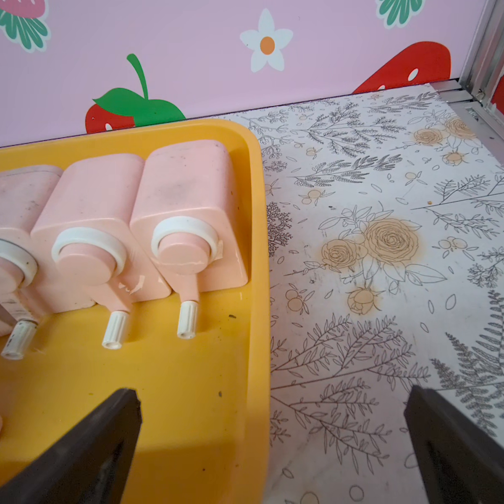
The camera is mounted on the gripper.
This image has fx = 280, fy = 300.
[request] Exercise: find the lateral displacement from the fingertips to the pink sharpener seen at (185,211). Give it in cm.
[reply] left 4.6
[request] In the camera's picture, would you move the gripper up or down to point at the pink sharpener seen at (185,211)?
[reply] up
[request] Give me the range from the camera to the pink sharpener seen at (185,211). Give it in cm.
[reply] 14.6
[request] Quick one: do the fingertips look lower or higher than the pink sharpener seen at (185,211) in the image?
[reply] lower
